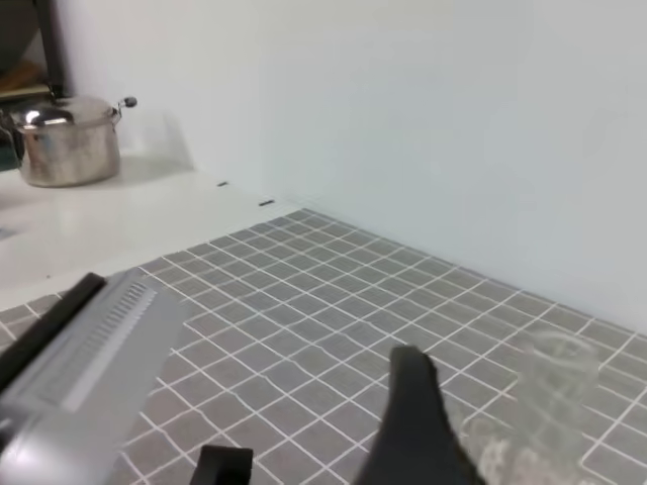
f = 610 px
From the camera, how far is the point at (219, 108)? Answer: approximately 1.105 meters
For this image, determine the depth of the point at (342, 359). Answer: approximately 0.634 meters
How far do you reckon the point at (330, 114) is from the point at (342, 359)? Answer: approximately 0.425 meters
